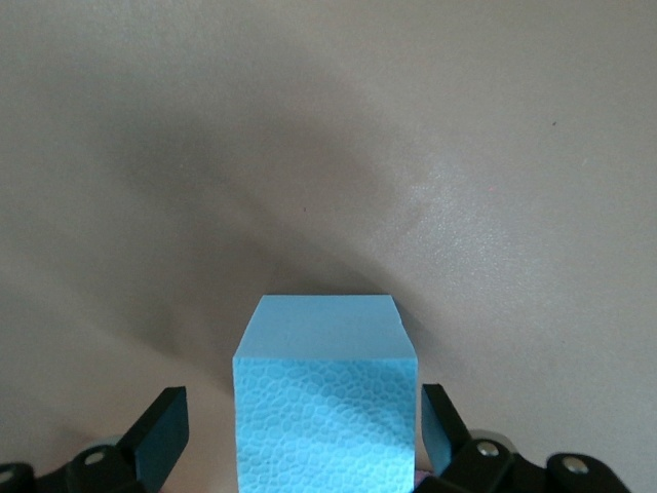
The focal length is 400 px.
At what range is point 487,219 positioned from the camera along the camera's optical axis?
170 millimetres

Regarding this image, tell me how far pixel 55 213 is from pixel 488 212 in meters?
0.188

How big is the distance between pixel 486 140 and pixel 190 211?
0.129m

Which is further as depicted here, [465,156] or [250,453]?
[465,156]

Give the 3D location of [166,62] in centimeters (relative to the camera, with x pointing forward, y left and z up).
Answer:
(16.0, 6.7, 7.6)

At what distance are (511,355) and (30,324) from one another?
0.735 feet

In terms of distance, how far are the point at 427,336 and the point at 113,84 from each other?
17.3cm

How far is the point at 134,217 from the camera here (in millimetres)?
173

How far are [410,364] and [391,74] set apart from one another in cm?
11.2

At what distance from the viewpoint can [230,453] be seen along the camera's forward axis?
19.6 centimetres

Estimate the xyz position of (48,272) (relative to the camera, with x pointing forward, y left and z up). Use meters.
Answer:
(0.179, 0.128, -0.011)

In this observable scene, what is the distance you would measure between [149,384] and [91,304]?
0.152 ft

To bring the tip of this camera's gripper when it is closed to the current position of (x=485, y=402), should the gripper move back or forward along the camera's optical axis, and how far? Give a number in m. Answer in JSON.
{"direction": "forward", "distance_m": 0.023}

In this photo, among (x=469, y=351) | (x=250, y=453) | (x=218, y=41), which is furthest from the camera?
(x=469, y=351)

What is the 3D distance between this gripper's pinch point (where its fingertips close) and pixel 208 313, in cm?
5.7

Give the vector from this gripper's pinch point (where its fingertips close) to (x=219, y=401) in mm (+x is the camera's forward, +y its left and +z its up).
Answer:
(26, 43, -14)

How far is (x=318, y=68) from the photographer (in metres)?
0.159

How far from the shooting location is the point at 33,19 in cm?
15.8

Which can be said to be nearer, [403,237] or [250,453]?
[250,453]

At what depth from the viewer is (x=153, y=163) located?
168mm

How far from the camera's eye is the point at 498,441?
0.106 m

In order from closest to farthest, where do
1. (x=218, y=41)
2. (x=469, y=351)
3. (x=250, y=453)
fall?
(x=250, y=453)
(x=218, y=41)
(x=469, y=351)

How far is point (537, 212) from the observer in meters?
0.169

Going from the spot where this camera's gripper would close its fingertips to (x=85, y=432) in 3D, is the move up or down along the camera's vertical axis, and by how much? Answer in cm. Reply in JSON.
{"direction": "down", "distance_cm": 3.1}

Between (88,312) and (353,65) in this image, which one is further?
(88,312)

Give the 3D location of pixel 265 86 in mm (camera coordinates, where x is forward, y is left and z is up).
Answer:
(161, 27, 66)

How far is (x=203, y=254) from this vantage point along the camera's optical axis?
17.6cm
